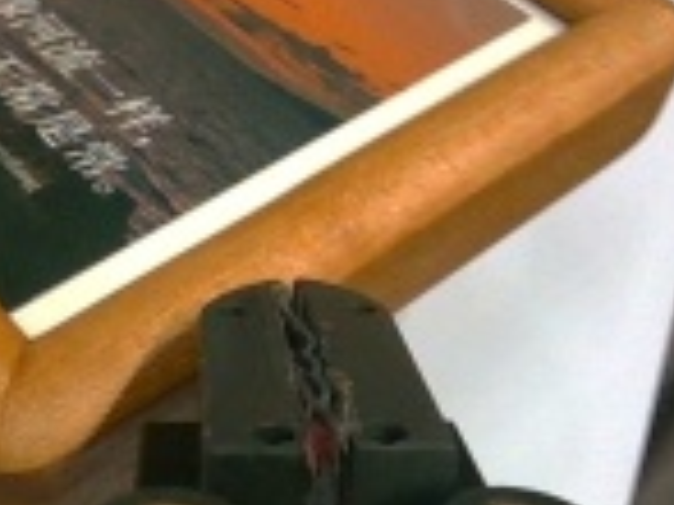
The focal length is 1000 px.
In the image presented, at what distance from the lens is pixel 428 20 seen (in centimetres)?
13.9

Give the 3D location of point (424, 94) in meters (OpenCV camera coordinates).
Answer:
(0.010, -0.019, 0.125)

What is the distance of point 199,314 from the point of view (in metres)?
0.094

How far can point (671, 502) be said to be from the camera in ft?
0.817

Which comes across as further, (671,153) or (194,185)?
(671,153)

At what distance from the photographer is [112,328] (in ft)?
0.295

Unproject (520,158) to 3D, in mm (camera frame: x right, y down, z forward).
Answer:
(20, -10, 119)

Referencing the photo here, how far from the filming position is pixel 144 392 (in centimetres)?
9.0

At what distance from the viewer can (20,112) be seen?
10.8 cm

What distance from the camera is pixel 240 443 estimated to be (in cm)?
7.7

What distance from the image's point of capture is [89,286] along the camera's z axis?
0.304ft

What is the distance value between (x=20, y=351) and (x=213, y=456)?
0.023 metres

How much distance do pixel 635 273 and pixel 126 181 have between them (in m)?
0.132

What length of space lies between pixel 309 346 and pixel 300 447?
15 mm

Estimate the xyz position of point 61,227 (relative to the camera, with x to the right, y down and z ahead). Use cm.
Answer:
(-2.7, -0.3, 9.6)

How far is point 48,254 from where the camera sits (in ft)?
0.308

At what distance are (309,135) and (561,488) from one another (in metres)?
0.092

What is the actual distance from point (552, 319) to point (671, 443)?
0.275ft

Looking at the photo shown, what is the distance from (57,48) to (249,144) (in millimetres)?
29
